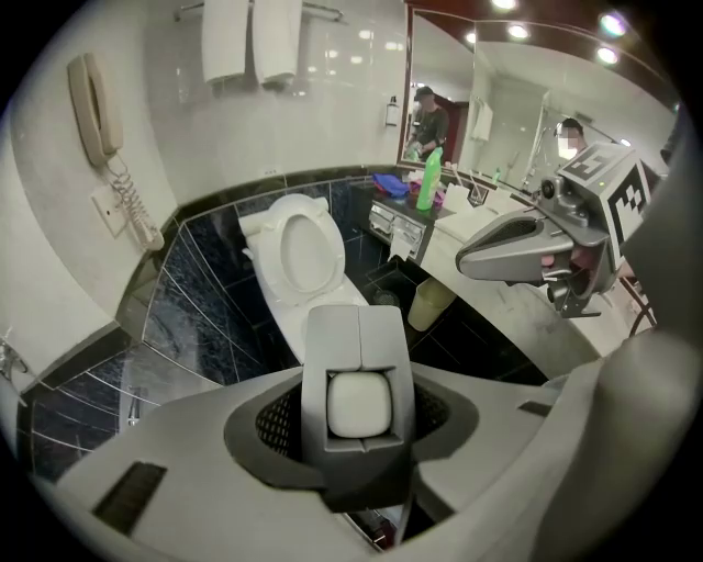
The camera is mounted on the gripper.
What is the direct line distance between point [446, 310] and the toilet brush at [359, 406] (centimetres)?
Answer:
135.0
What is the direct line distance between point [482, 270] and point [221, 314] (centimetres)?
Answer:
83.0
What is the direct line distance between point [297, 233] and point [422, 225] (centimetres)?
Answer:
48.6
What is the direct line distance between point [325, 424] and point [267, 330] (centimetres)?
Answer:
118.7
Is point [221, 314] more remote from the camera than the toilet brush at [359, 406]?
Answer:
yes
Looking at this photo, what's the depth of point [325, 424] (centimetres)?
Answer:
6.6
